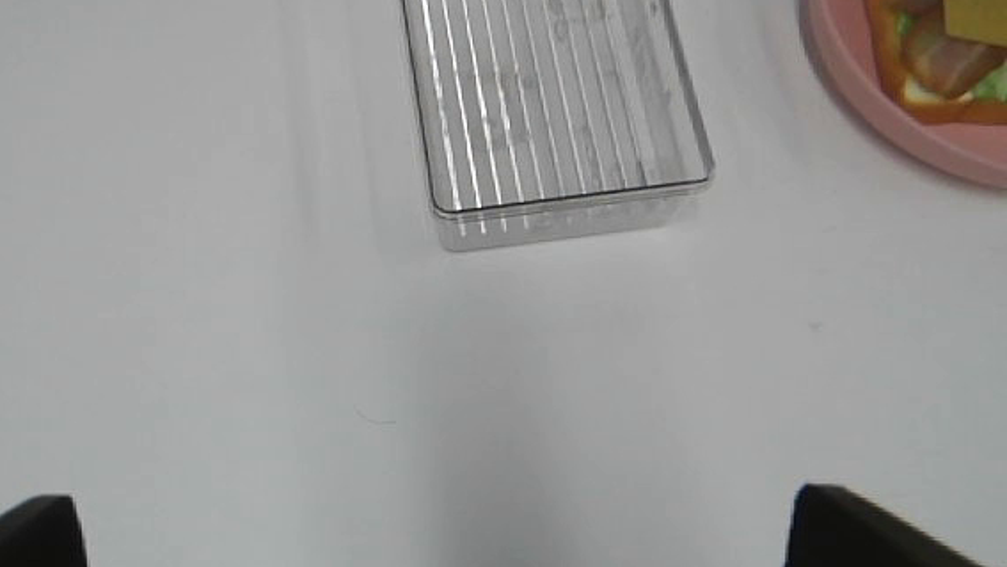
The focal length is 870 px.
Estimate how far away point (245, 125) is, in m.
0.47
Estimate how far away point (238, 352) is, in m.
0.42
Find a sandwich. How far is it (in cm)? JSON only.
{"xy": [942, 25], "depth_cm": 45.0}
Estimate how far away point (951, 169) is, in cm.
44.5
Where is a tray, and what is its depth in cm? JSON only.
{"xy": [553, 84], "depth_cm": 47.8}
